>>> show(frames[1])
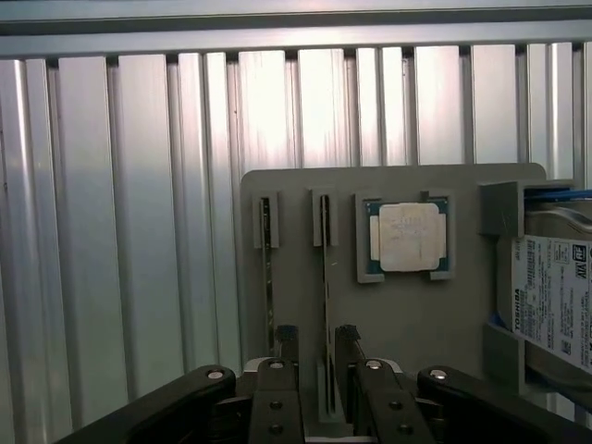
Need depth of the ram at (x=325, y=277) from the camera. About 23.6 cm
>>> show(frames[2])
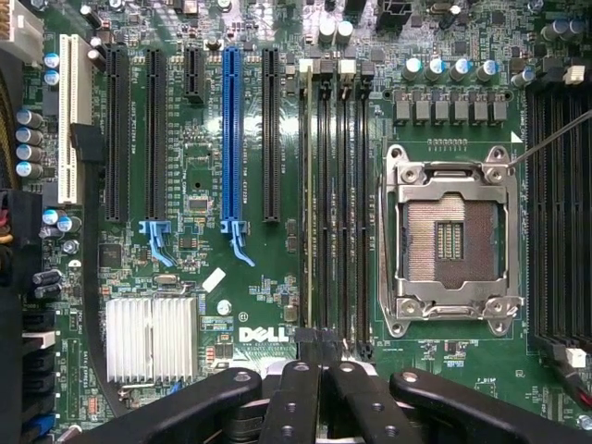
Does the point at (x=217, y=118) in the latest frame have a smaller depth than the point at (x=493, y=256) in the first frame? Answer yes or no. Yes
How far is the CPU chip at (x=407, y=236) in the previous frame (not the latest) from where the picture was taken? About 23.0 cm
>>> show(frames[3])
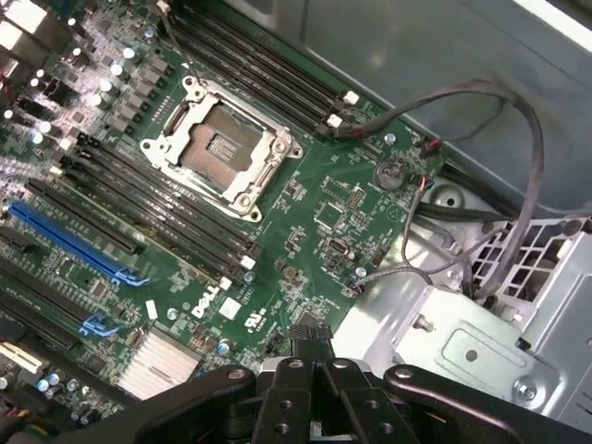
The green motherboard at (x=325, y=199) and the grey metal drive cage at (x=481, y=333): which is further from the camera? The green motherboard
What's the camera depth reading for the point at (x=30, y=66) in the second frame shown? About 19.6 cm
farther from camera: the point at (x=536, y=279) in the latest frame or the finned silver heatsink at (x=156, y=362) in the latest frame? The finned silver heatsink at (x=156, y=362) in the latest frame
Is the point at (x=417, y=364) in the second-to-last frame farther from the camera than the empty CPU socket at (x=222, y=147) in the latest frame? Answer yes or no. No
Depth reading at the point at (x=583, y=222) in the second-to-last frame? About 19.7 cm
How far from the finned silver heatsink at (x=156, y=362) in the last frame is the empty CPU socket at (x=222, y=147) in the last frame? About 16.0 cm
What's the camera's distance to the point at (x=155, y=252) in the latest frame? About 26.5 cm
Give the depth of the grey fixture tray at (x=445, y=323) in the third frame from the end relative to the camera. About 24.6 cm
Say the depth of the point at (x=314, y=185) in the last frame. About 27.0 cm
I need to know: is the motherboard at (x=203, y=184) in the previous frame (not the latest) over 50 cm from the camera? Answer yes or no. No
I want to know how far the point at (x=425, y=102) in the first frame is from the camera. About 24.8 cm
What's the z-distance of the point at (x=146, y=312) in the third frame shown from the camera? About 26.5 cm
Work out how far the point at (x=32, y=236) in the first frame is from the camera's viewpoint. About 24.3 cm
